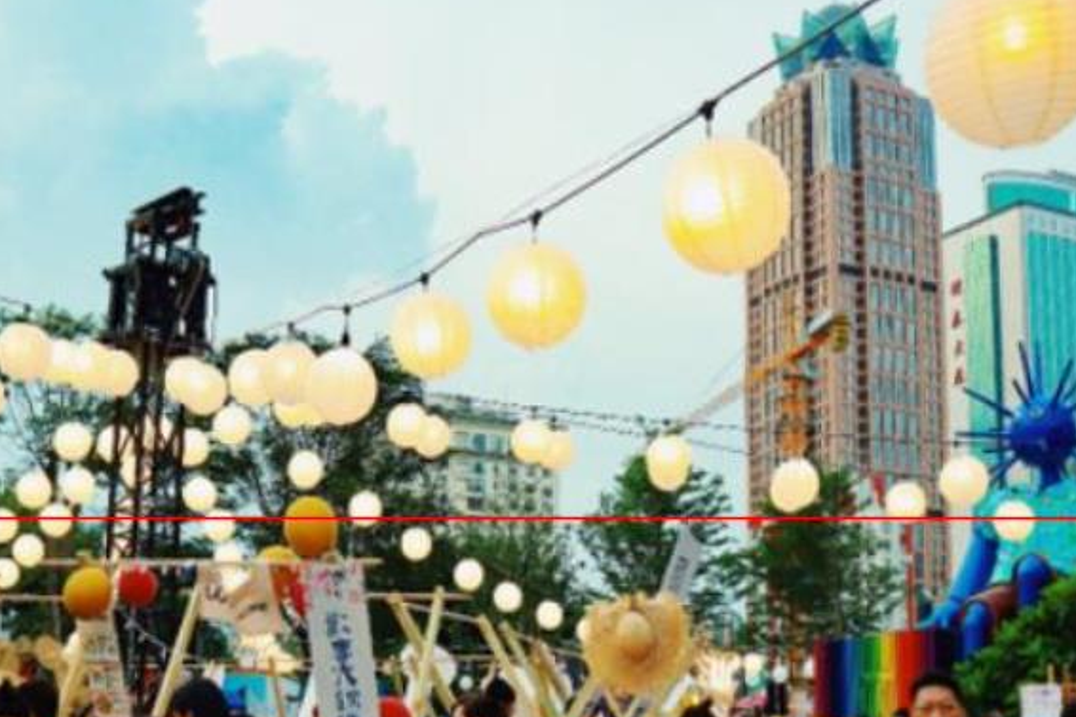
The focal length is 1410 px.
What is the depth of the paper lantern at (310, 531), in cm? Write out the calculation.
Edges: (310, 495), (310, 559)
True span ~ 27.9 cm
Apparent span = 559 - 495 = 64 px
Depth = focal length * true span / apparent span = 1410 * 27.9 / 64 = 614.7 cm
